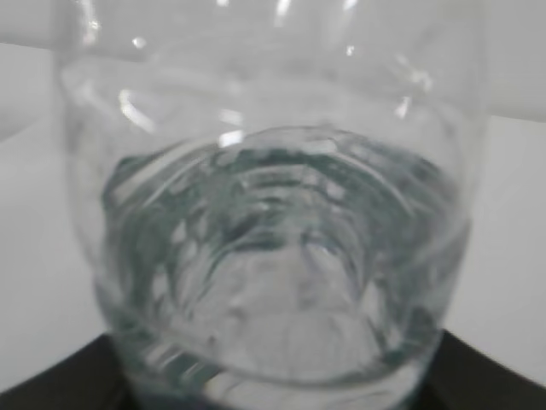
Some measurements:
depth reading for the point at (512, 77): 16.1 inches
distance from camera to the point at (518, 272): 10.6 inches
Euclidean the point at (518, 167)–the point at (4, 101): 20.2 inches
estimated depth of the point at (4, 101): 17.9 inches
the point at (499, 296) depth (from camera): 10.0 inches
